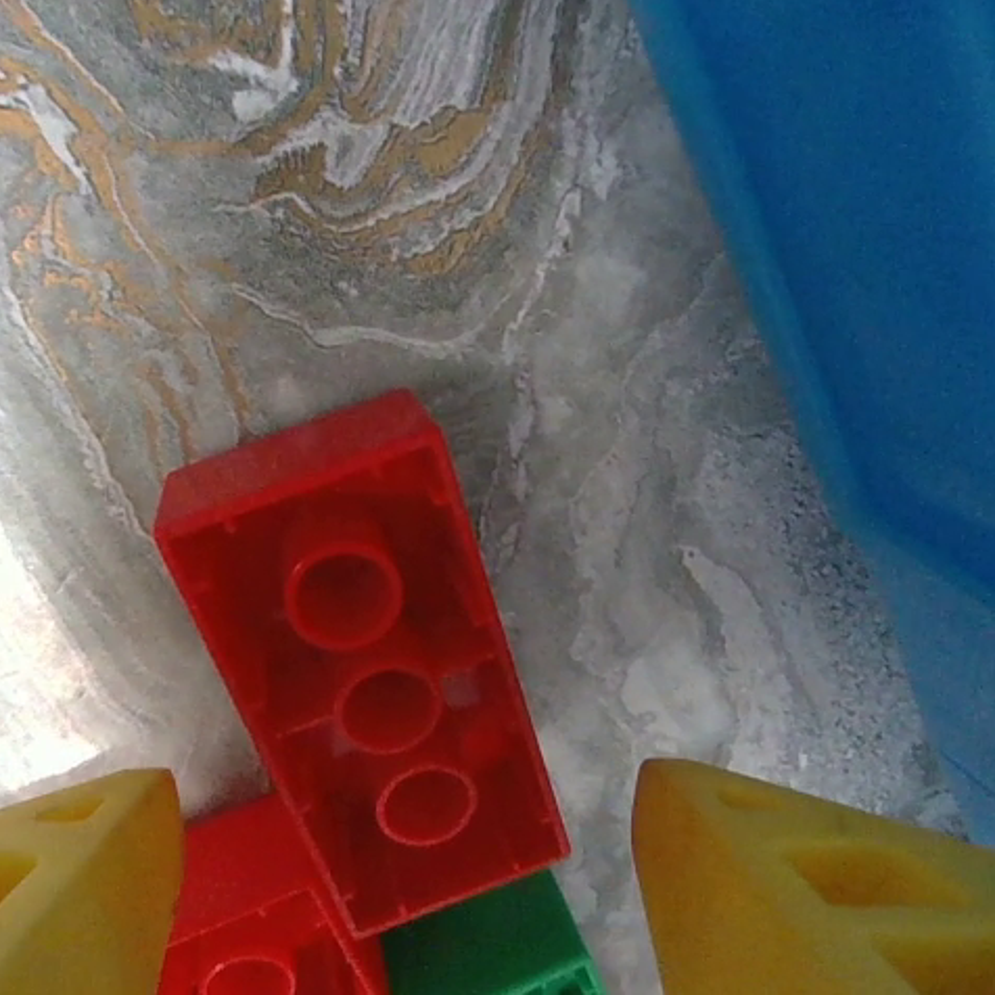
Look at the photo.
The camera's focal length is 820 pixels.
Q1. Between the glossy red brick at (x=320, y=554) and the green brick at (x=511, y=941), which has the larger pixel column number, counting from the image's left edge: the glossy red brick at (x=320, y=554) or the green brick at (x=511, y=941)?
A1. the green brick

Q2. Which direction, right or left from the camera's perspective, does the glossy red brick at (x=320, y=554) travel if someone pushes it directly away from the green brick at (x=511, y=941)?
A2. left

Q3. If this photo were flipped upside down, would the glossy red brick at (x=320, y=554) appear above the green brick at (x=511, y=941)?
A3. no

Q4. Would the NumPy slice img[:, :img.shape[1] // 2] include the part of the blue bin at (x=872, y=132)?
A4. no

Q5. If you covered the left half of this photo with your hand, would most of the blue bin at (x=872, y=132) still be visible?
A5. yes

